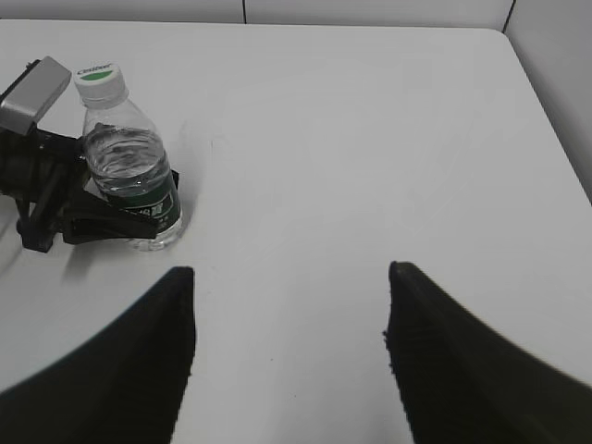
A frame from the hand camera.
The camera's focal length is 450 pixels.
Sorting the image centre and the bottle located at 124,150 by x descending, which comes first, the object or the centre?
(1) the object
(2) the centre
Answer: (2)
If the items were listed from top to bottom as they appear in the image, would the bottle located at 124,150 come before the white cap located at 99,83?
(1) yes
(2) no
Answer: (2)
